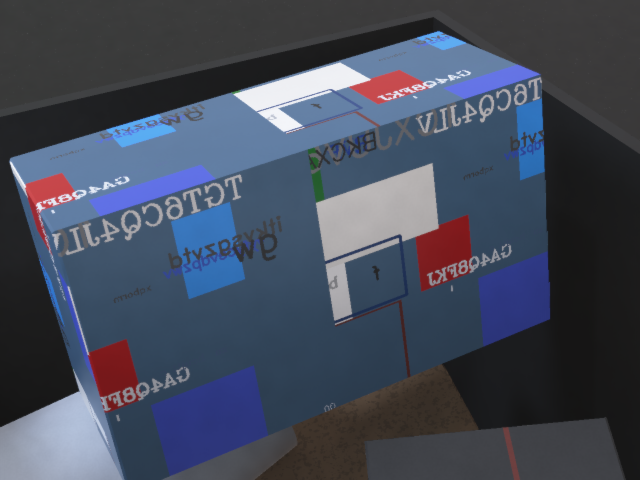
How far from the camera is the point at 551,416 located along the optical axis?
19.65 inches

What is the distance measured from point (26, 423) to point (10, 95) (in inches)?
107.00

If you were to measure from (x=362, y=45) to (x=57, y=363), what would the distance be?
0.206 m

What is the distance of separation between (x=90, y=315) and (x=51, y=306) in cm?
18.1

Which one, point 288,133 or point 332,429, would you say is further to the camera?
point 332,429

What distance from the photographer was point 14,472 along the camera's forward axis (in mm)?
378

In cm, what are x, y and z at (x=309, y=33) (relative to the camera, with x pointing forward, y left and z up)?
(325.9, 3.2, 63.4)

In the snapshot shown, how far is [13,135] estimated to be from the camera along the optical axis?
17.03 inches

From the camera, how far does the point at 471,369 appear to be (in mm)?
561

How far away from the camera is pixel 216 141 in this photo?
337 mm

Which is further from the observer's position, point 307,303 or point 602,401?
point 602,401

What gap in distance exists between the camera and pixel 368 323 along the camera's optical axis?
0.358 m

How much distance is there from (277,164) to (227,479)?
5.57 inches

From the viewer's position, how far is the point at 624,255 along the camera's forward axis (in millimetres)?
414

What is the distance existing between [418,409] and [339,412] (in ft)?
0.110

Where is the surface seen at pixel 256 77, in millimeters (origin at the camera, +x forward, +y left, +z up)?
(470, 28, 72)

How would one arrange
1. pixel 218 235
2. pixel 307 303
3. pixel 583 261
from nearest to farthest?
pixel 218 235, pixel 307 303, pixel 583 261

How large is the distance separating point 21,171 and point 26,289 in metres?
0.147

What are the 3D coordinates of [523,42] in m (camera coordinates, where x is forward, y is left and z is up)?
(3.164, -0.607, 0.589)

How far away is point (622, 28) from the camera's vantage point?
322.8 cm

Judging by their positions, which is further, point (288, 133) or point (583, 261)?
point (583, 261)

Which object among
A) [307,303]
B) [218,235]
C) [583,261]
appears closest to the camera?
[218,235]

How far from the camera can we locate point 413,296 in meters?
0.362
